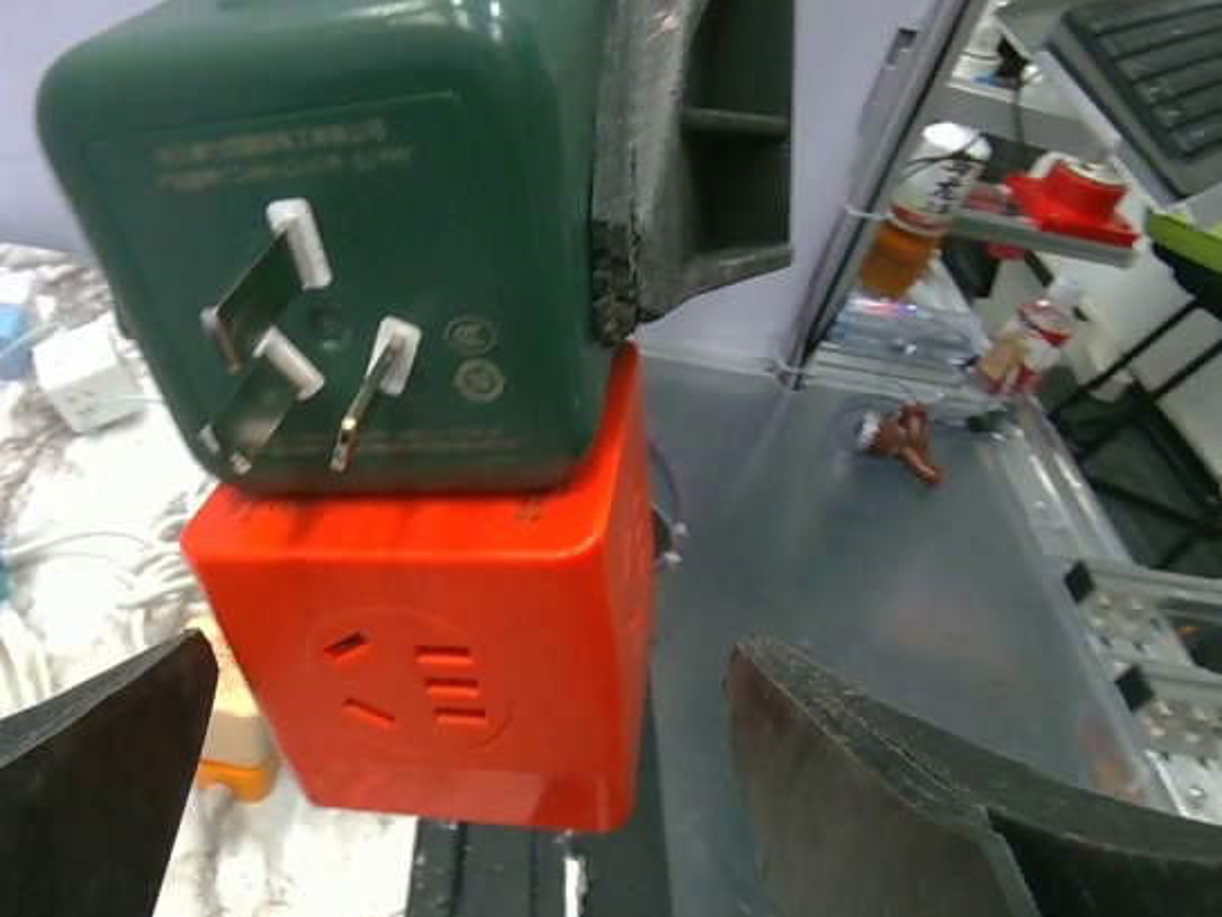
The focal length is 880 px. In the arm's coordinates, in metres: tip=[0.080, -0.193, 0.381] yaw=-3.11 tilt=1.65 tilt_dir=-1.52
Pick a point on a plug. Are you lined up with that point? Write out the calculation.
Plug: pixel (347, 223)
Going straight down, the gripper lands at: (471, 658)
Error right in the picture ≈ -0.023 m
Error up in the picture ≈ -0.004 m
Picture right, in the arm's axes = (cos(yaw), sin(yaw)) = (cos(-3.11), sin(-3.11)) = (-1.000, -0.032)
Picture up, in the arm's axes = (-sin(yaw), cos(yaw)) = (0.032, -1.000)
Move = error right × picture right + error up × picture up = -0.023 × (-1.000, -0.032) + (-0.004) × (0.032, -1.000) = (0.023, 0.005) m
Goal = tip + move = (0.080, -0.193) + (0.023, 0.005) = (0.103, -0.188) m
Distance to move = √(0.023² + 0.005²) = 0.024 m
Lined up (within 0.02 m)? 0.024 ≥ 0.02, so no
